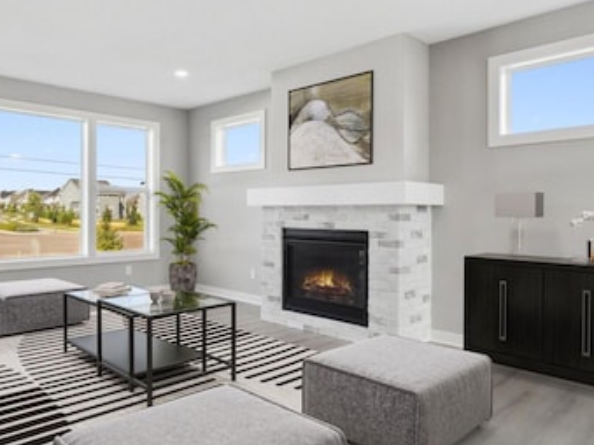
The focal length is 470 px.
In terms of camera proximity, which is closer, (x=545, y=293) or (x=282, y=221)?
(x=545, y=293)

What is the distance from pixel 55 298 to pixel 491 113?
4.27m

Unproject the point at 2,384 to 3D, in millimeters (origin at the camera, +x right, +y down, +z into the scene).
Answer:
(-1963, 1079, 2877)

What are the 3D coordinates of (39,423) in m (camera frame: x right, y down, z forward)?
(-1.41, 1.10, 2.39)

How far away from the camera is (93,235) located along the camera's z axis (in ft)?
18.9

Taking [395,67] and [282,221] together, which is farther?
[282,221]

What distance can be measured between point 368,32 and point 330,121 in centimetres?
87

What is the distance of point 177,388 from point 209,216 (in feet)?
12.5

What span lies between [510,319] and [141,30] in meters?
3.72

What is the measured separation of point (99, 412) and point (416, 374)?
175 cm

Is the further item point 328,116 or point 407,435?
point 328,116

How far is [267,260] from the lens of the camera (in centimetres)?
510

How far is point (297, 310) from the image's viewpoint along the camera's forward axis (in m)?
4.87

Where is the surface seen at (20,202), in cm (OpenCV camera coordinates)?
(-334, -24, 520)

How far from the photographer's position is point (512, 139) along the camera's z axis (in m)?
4.05

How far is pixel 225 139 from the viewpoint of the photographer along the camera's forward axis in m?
6.47

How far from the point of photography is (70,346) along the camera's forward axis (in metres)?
3.69

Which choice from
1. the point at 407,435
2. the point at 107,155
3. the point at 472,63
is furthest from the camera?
the point at 107,155

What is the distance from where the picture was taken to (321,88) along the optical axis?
4.65 m

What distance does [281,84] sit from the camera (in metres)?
5.00

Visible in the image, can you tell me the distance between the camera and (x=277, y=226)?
5.04 meters

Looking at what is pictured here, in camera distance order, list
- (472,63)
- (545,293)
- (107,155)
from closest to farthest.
(545,293), (472,63), (107,155)

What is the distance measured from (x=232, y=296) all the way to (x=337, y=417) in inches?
158
